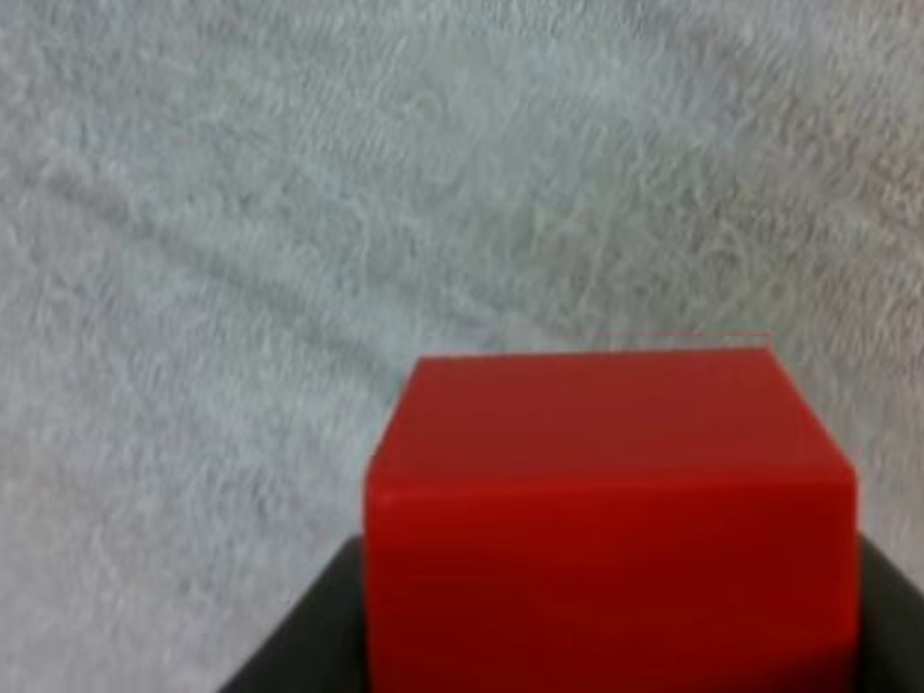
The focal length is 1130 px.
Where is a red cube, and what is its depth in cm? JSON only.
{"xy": [612, 515], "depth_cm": 8.7}
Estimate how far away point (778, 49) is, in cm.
26.2
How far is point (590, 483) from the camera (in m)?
0.087
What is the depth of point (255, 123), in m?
0.264
